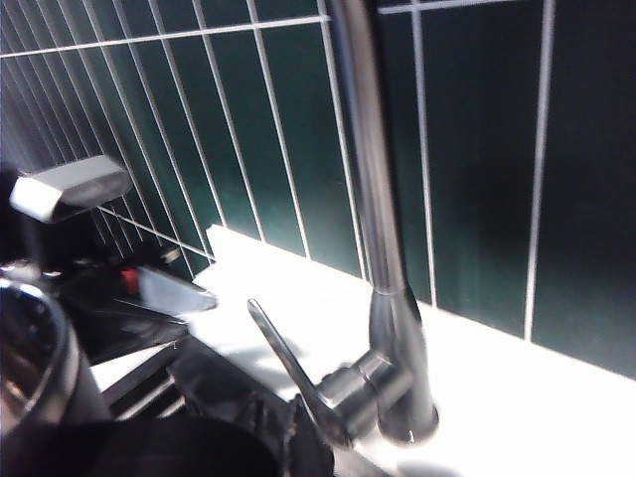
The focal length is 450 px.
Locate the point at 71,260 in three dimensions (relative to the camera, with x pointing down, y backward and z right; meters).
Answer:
(0.017, -0.332, -0.184)

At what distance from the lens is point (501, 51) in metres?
0.26

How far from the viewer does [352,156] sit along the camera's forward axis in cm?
25.3

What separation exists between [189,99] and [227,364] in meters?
0.29

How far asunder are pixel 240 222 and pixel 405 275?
12.12 inches

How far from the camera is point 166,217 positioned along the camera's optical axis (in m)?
0.70

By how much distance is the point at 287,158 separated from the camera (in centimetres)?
43.6

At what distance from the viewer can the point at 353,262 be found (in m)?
0.44

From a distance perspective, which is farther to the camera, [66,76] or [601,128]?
[66,76]

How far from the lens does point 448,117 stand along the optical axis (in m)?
0.30

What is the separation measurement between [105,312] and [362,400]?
0.18 metres

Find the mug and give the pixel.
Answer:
(170, 452)

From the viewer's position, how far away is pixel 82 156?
2.669 ft

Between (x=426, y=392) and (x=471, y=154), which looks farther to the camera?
(x=426, y=392)

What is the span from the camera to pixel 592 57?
0.23 metres

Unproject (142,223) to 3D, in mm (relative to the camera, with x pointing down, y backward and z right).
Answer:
(-24, -774, -309)

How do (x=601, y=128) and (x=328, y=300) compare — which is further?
(x=328, y=300)

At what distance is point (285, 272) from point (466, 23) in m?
0.33
